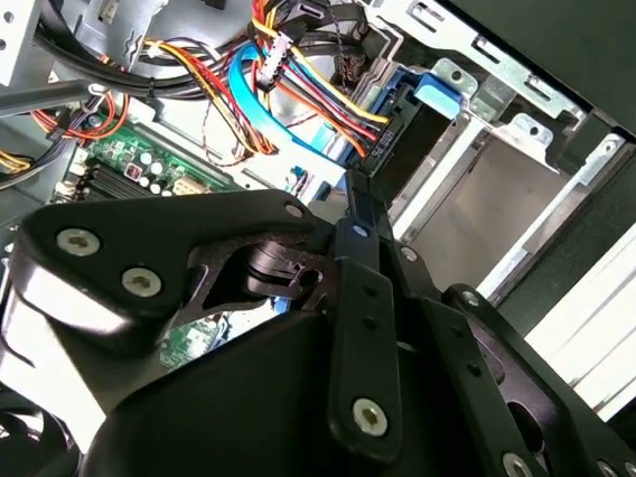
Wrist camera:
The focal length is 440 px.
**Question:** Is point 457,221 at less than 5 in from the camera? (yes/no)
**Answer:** No.

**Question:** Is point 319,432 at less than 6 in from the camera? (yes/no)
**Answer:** Yes.

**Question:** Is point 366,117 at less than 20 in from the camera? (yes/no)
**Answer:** Yes.

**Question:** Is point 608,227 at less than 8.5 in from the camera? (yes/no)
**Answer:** Yes.

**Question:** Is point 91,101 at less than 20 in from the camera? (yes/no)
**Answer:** Yes.

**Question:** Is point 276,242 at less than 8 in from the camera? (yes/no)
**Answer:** Yes.

